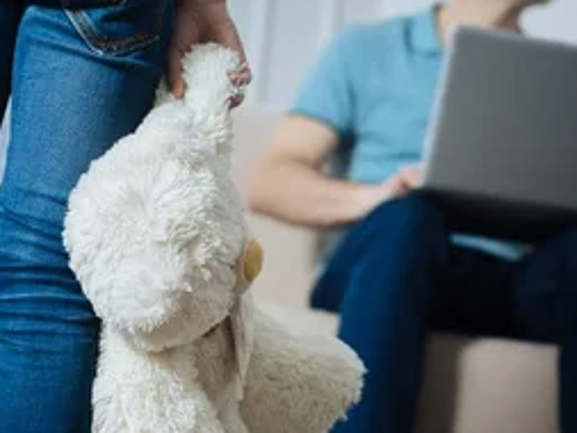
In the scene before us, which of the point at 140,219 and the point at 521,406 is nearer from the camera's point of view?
the point at 140,219

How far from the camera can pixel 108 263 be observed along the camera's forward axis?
94 centimetres

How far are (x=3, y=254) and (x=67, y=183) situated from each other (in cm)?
7

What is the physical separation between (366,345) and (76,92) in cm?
74

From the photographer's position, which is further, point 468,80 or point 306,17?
point 306,17

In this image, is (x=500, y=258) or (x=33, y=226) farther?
(x=500, y=258)

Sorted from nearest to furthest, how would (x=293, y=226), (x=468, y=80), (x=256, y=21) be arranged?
(x=468, y=80)
(x=293, y=226)
(x=256, y=21)

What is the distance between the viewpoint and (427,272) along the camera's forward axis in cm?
174

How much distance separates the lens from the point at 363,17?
11.7ft

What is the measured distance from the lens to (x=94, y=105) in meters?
1.00

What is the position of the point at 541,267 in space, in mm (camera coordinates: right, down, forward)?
(302, 62, 1827)

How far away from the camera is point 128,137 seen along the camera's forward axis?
3.21 feet

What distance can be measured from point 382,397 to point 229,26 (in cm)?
65

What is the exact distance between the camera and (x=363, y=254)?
1761 millimetres

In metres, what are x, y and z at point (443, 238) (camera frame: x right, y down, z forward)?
(0.18, 0.03, 1.79)

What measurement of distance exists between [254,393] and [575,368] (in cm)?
69

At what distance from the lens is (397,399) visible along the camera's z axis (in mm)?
1659

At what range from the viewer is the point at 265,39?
3566 millimetres

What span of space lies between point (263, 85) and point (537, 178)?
1.83 m

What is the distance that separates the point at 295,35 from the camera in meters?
3.61

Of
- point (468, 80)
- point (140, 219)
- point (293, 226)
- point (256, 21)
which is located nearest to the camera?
point (140, 219)

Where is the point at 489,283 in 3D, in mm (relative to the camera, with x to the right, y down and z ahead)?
(246, 83, 1869)

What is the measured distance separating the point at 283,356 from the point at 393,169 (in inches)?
39.6
